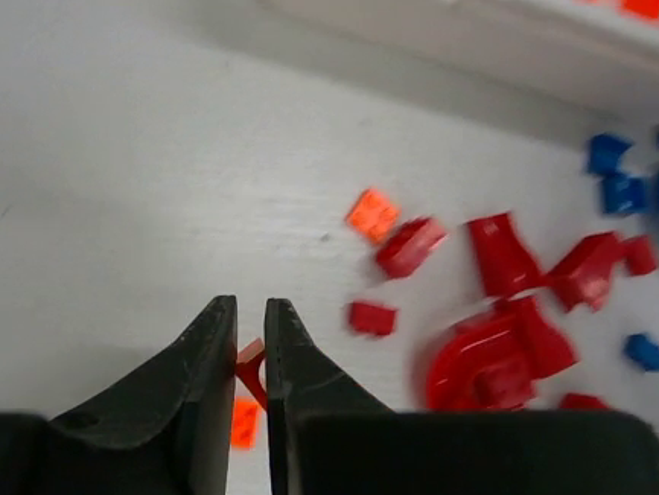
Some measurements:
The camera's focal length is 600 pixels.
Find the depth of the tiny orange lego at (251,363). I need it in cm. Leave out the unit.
15.0

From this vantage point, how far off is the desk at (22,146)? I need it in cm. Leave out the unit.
18.8

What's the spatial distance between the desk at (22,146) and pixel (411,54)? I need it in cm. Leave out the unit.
15.2

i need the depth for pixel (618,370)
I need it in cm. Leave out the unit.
26.6

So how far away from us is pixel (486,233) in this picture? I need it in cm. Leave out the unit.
23.9

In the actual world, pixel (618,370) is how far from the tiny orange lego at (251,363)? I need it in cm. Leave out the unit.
18.7

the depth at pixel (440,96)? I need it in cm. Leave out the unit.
24.9

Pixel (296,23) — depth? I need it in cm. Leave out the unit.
22.9

